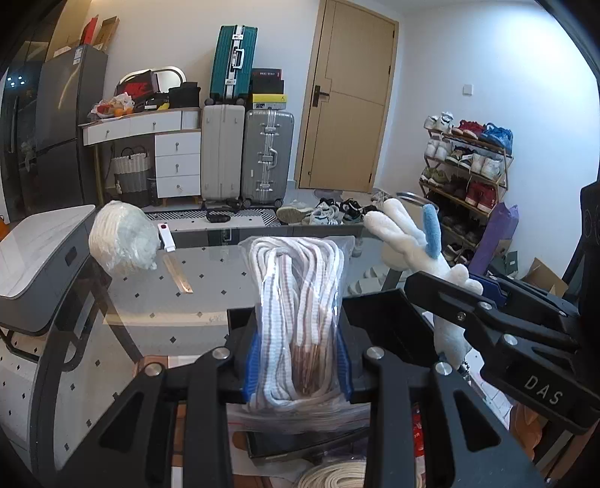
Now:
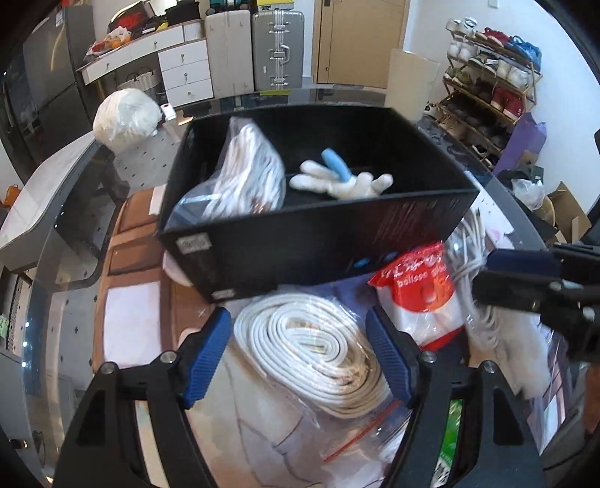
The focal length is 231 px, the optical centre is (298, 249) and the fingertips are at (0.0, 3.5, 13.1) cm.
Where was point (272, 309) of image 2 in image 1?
[327, 474]
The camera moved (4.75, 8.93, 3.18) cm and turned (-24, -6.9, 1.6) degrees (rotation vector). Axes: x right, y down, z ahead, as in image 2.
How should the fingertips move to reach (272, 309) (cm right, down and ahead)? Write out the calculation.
Match in image 1: (327, 474)
Lens distortion: too large to triangulate
Depth ≈ 12.4 cm
Right of the camera = (x − centre x) × depth / focal length = (272 − 298) × 12.4 / 231 = -1.4 cm
Down from the camera = (y − centre y) × depth / focal length = (309 − 249) × 12.4 / 231 = 3.2 cm
Offset = (right, down, depth) − fingertips = (-1.4, 3.2, 12.4) − (0.0, 3.5, 13.1) = (-1.4, -0.3, -0.7) cm
Between the fingers? yes
